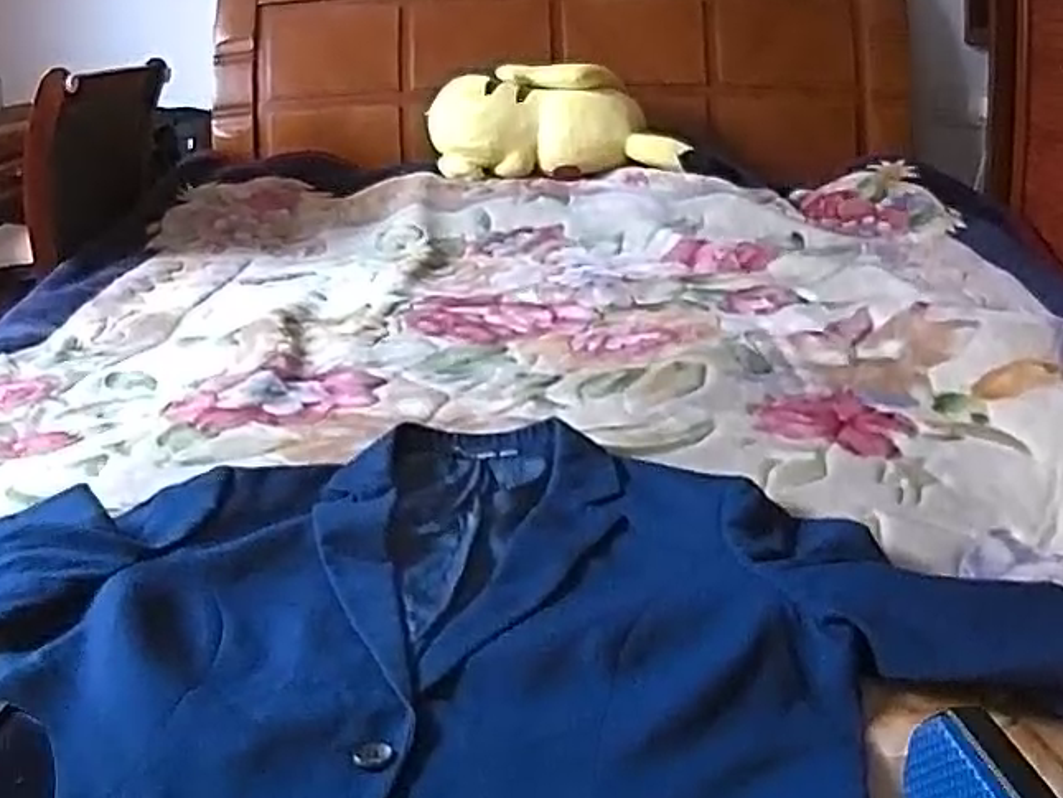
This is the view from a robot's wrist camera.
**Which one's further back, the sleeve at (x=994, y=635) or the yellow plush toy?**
The yellow plush toy

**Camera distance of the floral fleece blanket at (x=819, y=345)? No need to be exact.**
~101 centimetres

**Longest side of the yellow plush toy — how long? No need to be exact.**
~38 centimetres

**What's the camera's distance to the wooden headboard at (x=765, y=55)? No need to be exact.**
~186 centimetres

